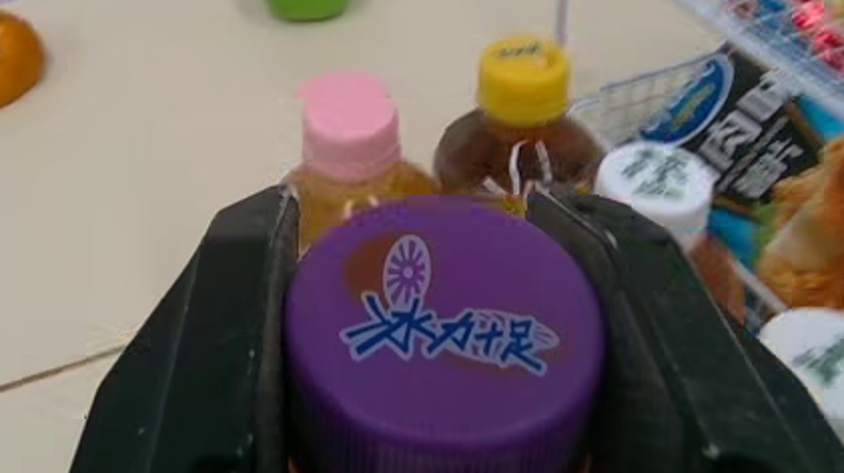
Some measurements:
Operator: Dragging a cursor across the photo from the left edge to the right edge, which would it pass first, the yellow cap located at <524, 81> or the pink-capped bottle located at <353, 169>?
[A] the yellow cap [B] the pink-capped bottle
Robot: [B]
Operator: Seen from the reverse side of a transparent slide of this photo, which side of the yellow cap located at <524, 81> is the pink-capped bottle located at <353, 169> on: right or left?
[A] left [B] right
Robot: [B]
